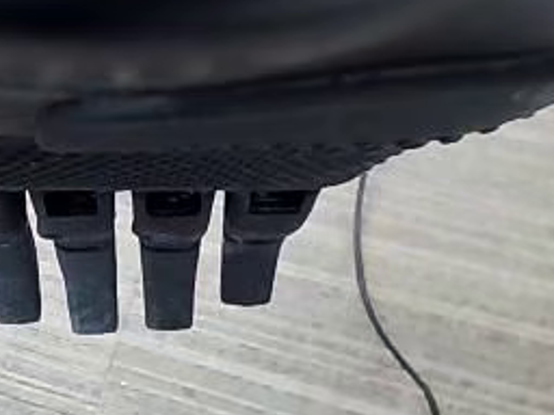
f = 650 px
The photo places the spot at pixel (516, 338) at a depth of 23.2 inches.
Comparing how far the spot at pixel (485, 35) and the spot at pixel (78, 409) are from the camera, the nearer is the spot at pixel (485, 35).
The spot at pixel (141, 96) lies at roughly 2.5 inches from the camera.
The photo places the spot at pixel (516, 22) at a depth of 2.8 inches.
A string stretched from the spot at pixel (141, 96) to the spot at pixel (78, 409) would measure 21.9 inches.
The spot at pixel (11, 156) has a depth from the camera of 3.1 inches.
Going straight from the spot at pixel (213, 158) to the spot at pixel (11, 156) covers 1.0 inches.
